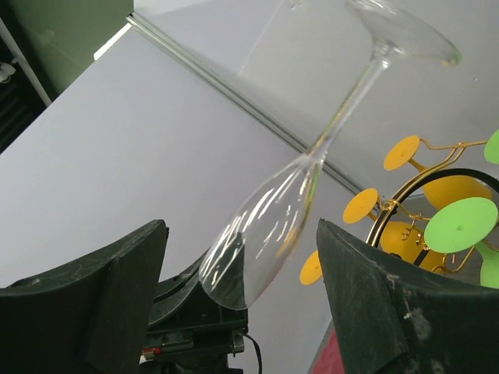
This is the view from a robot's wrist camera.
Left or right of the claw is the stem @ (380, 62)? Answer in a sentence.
I'd say right.
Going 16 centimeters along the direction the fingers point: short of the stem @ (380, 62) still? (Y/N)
N
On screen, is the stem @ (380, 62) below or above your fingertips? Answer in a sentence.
The stem @ (380, 62) appears above the fingertips in the picture.
